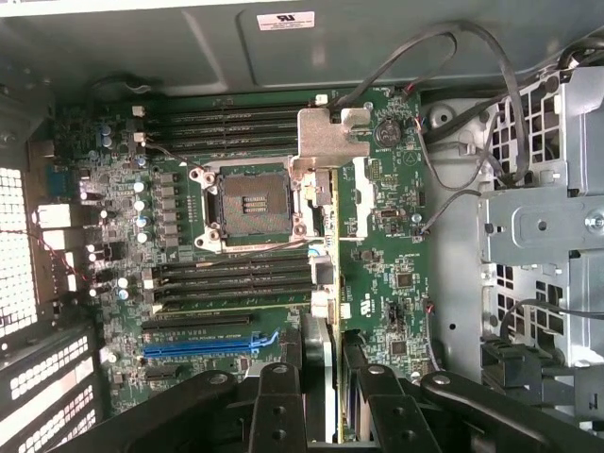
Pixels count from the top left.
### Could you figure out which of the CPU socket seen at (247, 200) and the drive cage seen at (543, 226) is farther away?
the CPU socket

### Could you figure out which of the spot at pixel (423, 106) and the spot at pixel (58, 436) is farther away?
the spot at pixel (423, 106)

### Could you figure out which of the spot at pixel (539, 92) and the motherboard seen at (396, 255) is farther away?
the motherboard seen at (396, 255)

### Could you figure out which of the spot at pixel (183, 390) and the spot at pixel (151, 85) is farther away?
the spot at pixel (151, 85)

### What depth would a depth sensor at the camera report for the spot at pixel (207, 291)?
30.7cm

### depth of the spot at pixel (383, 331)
31.7cm

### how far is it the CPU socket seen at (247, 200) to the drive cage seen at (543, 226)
21.2cm

